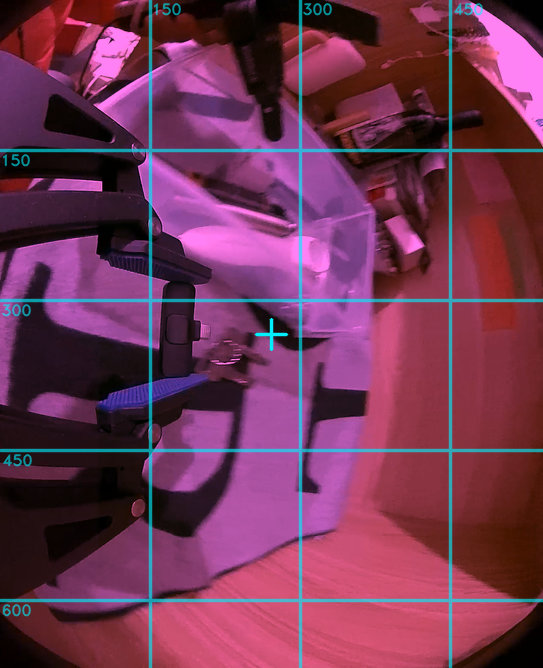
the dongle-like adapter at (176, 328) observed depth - 113 mm.
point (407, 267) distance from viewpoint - 397 mm.
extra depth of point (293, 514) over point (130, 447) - 193 mm.
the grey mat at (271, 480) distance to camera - 237 mm.
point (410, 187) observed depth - 311 mm.
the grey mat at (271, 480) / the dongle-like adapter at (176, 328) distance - 208 mm.
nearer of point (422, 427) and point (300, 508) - Point (300, 508).
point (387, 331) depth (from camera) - 418 mm.
